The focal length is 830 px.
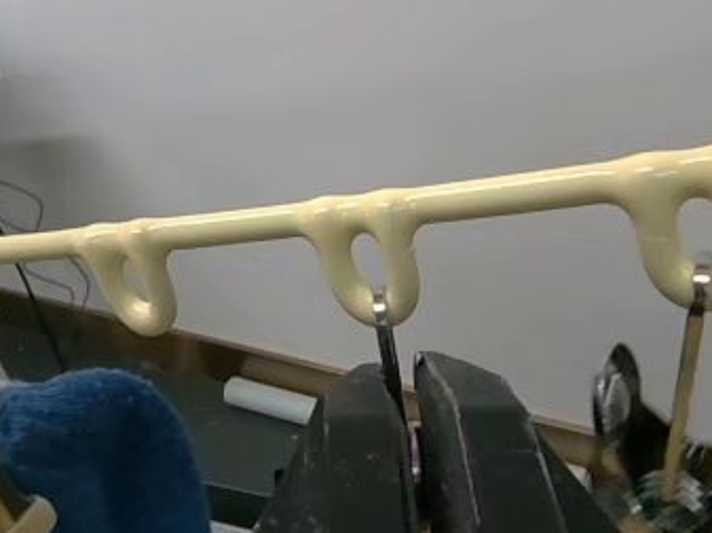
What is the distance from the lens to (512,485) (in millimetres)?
71

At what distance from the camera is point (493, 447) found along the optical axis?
0.076m

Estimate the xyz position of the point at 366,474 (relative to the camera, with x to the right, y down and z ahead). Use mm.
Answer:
(1, 18, 72)

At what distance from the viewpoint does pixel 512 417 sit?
8.1 cm

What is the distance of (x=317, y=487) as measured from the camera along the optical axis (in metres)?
0.072

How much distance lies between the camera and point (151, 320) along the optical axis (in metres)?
0.132

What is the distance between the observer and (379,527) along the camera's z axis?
0.216 ft

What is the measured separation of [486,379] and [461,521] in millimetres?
24

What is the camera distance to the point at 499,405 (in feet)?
0.275

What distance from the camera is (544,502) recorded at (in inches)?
2.76

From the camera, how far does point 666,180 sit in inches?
3.85

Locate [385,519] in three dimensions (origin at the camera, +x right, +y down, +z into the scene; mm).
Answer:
(2, 21, 67)

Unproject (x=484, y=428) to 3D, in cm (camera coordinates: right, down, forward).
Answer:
(1.2, 1.6, 7.9)
